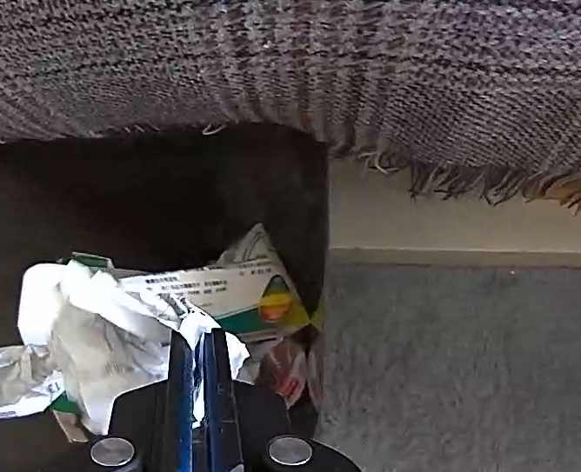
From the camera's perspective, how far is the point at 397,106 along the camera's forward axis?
16.0 cm

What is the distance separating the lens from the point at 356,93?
0.518 ft

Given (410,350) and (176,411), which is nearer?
(176,411)

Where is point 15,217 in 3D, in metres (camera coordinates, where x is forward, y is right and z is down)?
(0.236, -0.133, -0.008)

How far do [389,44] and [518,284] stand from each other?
0.34 metres

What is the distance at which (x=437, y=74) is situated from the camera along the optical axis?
0.462 feet

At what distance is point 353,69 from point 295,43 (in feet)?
0.07

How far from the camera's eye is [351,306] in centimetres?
42.8

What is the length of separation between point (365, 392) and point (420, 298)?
0.282 feet

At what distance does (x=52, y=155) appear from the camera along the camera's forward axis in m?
0.23

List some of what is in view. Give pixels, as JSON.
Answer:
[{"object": "bin", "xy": [136, 202]}]

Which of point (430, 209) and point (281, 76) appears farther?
point (430, 209)

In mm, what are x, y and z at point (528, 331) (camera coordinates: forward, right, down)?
(412, 201, 79)

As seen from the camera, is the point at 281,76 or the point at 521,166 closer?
the point at 281,76

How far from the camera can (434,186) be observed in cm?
21.5

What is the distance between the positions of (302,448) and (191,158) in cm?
16.3

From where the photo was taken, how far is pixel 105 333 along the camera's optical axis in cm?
13.5

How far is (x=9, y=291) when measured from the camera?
0.24 metres
